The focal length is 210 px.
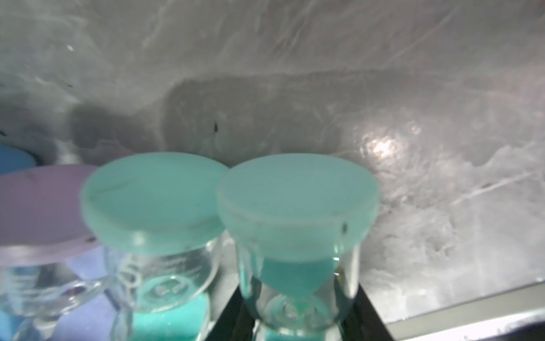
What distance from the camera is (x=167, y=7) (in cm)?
7.4

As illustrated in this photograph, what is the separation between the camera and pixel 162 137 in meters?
0.09

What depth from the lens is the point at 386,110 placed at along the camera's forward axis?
73mm

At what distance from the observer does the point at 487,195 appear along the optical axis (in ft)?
0.25

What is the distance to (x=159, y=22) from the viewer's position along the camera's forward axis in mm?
76

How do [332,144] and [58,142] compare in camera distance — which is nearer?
[332,144]

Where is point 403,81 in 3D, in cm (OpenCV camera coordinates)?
(4.6, -2.9, 6.9)

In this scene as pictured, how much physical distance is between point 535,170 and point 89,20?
0.572ft

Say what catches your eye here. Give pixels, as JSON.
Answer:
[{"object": "teal hourglass", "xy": [298, 209]}]

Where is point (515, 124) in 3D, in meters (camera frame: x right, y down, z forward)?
(0.087, -0.015, 0.067)

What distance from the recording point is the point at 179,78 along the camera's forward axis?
0.08 m

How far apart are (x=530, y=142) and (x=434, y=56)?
0.05m

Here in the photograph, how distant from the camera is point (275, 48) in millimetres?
73

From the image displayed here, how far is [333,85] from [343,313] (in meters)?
0.07

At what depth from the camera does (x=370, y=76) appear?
0.07 meters

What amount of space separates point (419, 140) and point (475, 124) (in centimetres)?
1.9

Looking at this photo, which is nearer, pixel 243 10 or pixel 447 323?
pixel 243 10
